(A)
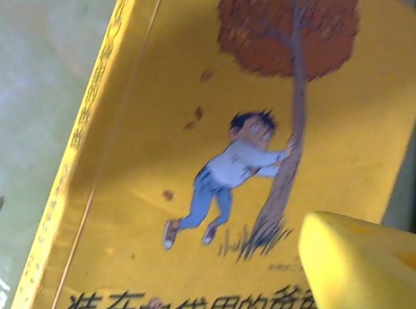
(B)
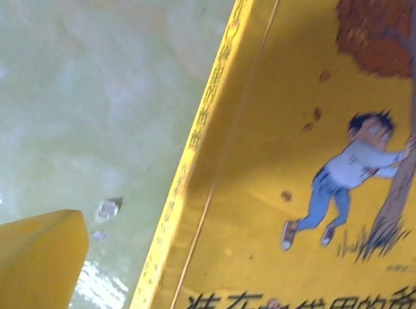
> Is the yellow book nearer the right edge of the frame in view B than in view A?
Yes
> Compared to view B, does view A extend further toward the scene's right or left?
Right
